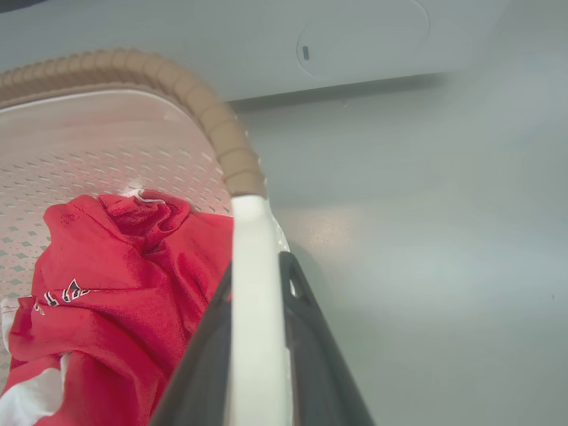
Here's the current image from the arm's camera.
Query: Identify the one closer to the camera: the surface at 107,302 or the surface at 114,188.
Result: The surface at 107,302
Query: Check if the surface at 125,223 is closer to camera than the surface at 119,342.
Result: Nope
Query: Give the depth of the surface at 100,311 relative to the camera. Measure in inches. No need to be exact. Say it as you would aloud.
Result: Five inches
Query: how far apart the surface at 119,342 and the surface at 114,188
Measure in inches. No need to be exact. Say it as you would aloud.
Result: Three inches
